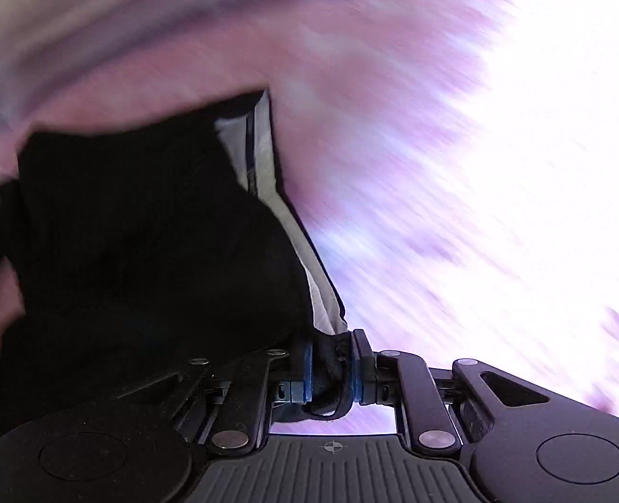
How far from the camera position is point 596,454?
4.0cm

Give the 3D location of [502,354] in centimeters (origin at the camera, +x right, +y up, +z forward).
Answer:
(16.8, -9.0, 26.7)

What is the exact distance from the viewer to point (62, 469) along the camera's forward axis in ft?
0.14

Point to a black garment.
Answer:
(145, 229)

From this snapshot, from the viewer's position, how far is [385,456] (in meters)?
0.05

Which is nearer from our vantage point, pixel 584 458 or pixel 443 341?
pixel 584 458

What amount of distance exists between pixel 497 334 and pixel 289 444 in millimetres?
280

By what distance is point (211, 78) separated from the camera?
0.42 m

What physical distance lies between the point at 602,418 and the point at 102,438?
0.336 ft

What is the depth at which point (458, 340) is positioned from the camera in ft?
0.92

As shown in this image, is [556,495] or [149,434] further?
[149,434]

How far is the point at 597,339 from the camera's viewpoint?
0.25 metres

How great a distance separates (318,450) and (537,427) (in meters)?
0.04

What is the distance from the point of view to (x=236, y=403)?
0.235 ft

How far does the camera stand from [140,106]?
415 mm

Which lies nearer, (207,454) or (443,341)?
(207,454)

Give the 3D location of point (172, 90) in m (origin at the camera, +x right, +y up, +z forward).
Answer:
(-0.187, 0.217, 0.417)

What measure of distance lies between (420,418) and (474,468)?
0.057ft
